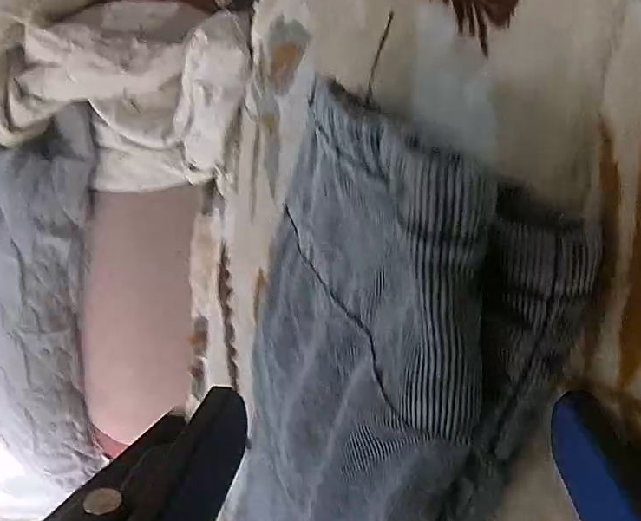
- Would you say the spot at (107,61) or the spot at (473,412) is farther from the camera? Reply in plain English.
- I'd go with the spot at (107,61).
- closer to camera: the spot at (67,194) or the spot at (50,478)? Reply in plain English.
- The spot at (67,194) is closer to the camera.
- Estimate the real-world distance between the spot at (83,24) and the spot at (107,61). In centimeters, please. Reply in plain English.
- I get 8.2 cm.
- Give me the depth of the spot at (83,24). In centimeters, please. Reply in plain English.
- Maybe 53.0 cm.
